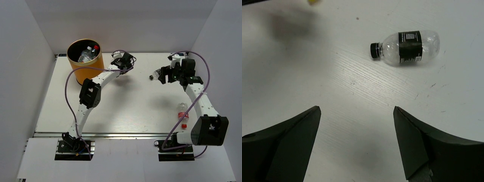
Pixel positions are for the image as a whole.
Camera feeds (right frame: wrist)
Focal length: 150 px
**Question:** I want to know the distance between the gripper fingertips and the black cap at <375, 50>.
[1] 5.6 inches
[2] 7.8 inches
[3] 4.0 inches
[4] 11.0 inches
**Answer:** 2

